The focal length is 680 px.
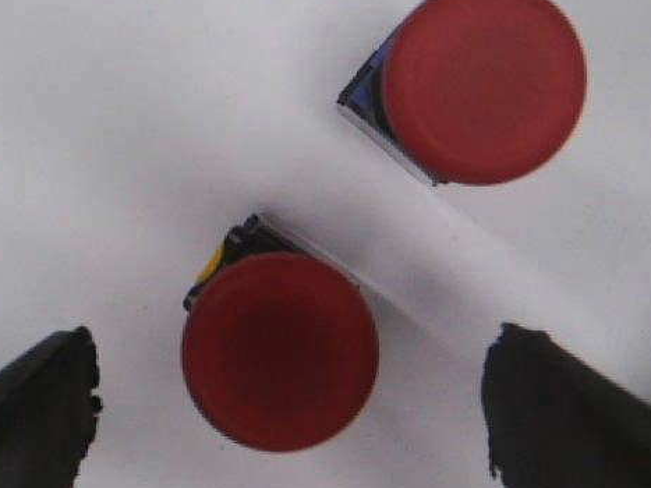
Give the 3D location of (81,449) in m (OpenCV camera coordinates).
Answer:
(-0.042, 0.035, 0.117)

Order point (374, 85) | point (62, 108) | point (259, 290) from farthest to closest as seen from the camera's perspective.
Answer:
point (62, 108)
point (374, 85)
point (259, 290)

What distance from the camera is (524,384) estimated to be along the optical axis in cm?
11.0

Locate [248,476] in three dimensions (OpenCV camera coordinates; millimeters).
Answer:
(-24, 72, 214)

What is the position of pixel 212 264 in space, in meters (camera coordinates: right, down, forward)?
(-0.029, 0.005, 0.173)

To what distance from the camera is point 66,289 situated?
8.03 inches

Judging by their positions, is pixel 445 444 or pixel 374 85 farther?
pixel 445 444

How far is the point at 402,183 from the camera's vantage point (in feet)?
0.68

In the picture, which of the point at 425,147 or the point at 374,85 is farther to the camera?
the point at 374,85

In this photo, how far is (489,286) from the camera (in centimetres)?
21.2

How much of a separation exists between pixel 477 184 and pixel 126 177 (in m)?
0.11

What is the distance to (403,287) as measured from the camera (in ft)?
0.69

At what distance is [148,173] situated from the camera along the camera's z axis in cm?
20.2

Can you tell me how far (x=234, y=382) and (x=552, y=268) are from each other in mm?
119

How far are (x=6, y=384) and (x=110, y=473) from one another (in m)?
0.13

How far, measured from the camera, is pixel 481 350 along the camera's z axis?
0.21m

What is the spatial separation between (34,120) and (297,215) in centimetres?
8.3

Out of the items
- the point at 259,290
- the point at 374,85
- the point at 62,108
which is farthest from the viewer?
the point at 62,108

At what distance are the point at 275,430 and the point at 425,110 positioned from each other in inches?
2.67

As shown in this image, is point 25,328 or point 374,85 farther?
point 25,328

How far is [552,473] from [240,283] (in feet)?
0.21

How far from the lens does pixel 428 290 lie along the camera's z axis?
0.21 metres

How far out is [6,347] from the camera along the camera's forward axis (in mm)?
205
